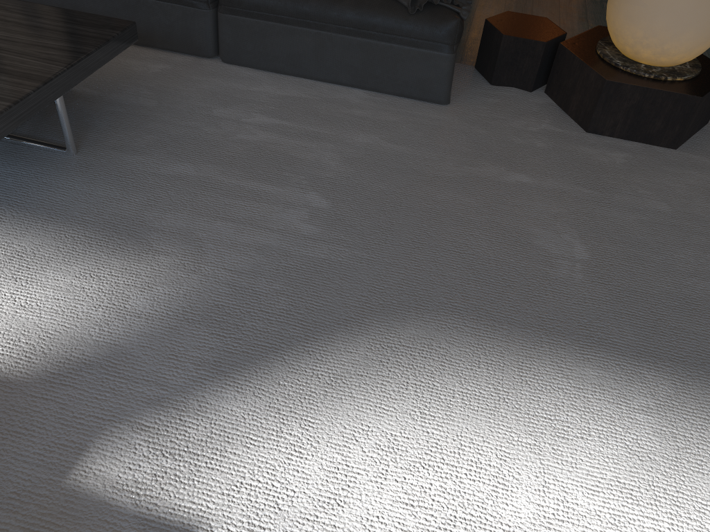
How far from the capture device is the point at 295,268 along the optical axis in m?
1.77

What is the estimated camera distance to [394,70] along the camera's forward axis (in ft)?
8.37

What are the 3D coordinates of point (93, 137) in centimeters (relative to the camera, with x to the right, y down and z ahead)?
(-93, -46, 218)

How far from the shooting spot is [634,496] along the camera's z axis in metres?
1.32

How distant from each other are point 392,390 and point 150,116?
1491mm

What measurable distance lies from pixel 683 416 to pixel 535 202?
874mm

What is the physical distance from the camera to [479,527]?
124cm

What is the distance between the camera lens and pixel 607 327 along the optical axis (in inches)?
66.5

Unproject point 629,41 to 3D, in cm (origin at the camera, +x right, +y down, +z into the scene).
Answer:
(107, -88, 241)

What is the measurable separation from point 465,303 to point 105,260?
1.02 m

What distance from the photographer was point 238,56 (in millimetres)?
2680

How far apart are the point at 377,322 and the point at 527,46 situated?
163 cm

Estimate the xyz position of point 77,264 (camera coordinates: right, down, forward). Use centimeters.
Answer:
(-77, 0, 171)

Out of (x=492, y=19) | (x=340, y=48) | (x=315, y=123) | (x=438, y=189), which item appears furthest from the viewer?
(x=492, y=19)

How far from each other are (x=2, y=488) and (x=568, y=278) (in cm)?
153

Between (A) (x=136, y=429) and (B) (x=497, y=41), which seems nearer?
(A) (x=136, y=429)

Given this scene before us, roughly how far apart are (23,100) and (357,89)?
4.42ft

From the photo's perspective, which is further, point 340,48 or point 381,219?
point 340,48

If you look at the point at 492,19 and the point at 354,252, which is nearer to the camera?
the point at 354,252

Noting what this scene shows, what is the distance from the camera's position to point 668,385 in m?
1.56

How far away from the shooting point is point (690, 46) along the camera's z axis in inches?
91.6

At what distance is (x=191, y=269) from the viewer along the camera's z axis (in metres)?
1.73

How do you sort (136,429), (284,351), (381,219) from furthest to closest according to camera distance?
1. (381,219)
2. (284,351)
3. (136,429)
